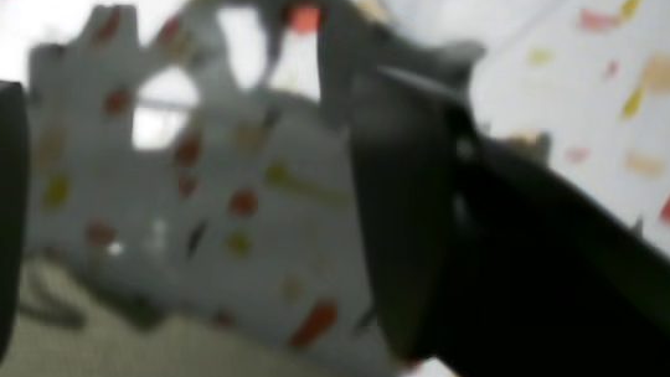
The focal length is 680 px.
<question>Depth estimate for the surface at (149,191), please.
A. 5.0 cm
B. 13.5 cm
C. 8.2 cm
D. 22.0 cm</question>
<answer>D.</answer>
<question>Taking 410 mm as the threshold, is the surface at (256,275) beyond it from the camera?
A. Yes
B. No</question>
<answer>B.</answer>
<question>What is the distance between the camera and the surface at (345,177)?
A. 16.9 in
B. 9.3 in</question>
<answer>B.</answer>
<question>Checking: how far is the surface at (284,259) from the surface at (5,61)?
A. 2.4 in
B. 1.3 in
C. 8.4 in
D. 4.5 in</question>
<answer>D.</answer>
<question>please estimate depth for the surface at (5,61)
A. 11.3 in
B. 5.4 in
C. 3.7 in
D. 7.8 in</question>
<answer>D.</answer>
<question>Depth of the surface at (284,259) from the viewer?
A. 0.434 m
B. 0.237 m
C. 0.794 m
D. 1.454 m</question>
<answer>B.</answer>
